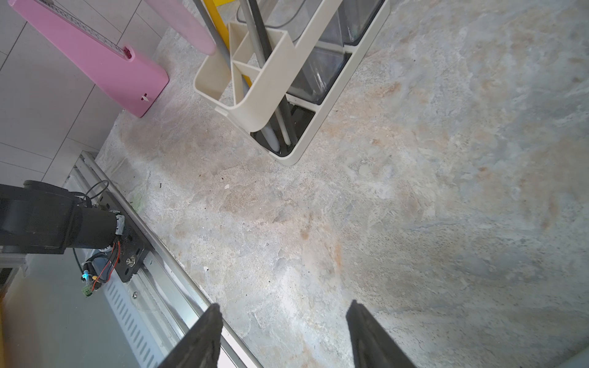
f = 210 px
(1) What's the z-distance of the point at x=132, y=296 from the camera?
Solution: About 331 millimetres
(2) I want to know how far the toothbrush holder seen at x=271, y=93 is from the camera.
Solution: About 181 millimetres
(3) Which is nearer to us in this shot, the point at x=435, y=134 or the point at x=305, y=95?
Solution: The point at x=435, y=134
(4) What's the 3D distance the point at x=395, y=301 to the toothbrush holder seen at x=271, y=93?
Solution: About 208 millimetres
